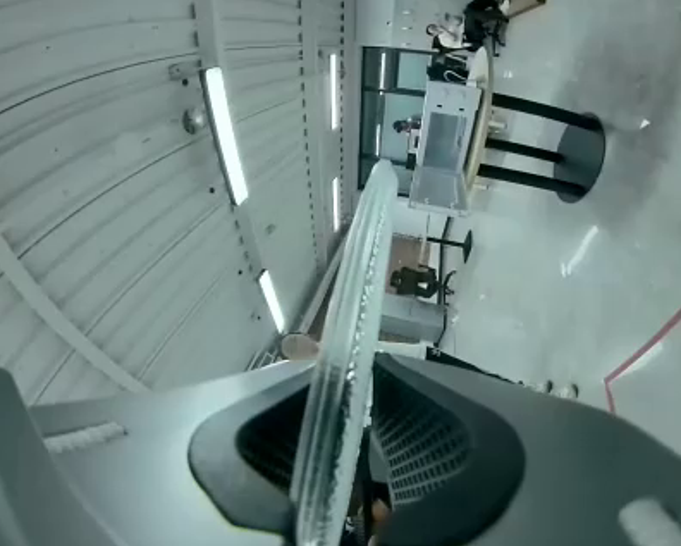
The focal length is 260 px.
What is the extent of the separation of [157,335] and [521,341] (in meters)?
3.21

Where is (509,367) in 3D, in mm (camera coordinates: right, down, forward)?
(1410, 857, 1936)

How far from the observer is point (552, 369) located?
1320mm

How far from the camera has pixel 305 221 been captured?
4.99m

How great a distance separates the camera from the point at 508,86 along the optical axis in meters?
2.42

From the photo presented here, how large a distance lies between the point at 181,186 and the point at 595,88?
325.2 cm

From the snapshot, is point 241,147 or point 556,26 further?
point 241,147

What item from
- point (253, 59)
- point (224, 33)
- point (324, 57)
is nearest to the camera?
point (224, 33)

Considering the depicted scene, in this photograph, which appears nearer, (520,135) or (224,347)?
(520,135)

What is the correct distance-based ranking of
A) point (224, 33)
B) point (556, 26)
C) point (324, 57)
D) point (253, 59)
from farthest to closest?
1. point (324, 57)
2. point (253, 59)
3. point (224, 33)
4. point (556, 26)

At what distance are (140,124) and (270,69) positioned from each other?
1898 mm

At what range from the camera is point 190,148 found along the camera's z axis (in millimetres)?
2040

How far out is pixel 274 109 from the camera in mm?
2972

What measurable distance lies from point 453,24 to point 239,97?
3.66 metres

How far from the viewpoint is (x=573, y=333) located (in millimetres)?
1175

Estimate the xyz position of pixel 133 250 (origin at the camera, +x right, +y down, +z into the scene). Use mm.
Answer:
(-1672, -123, 1835)

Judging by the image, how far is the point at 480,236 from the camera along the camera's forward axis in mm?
3340

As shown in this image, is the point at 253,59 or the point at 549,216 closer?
the point at 549,216

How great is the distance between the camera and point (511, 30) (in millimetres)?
2183

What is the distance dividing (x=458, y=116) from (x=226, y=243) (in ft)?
9.02

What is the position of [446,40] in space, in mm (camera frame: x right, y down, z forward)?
(1682, -3777, 3012)

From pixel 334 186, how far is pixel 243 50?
332.6cm

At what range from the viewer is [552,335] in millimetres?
1393
